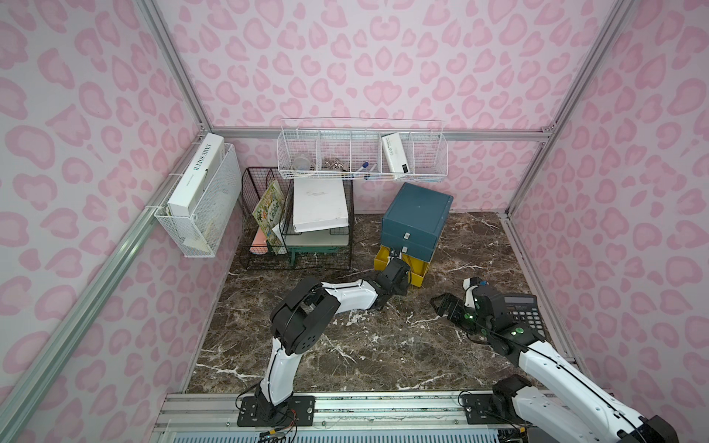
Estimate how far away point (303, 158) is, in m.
0.965
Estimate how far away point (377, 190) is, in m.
1.175
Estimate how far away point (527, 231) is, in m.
1.168
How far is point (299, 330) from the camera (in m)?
0.514
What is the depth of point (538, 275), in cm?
107.2
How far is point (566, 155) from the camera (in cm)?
94.8
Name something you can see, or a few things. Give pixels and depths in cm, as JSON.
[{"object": "white small box", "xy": [397, 161], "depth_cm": 93.9}, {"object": "green stool frame", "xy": [293, 250], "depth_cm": 97.7}, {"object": "teal drawer cabinet", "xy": [419, 215], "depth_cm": 91.5}, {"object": "black calculator", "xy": [526, 307], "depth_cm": 91.3}, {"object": "black wire file rack", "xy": [293, 223], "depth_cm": 86.4}, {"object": "white paper stack", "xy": [322, 205], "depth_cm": 91.1}]
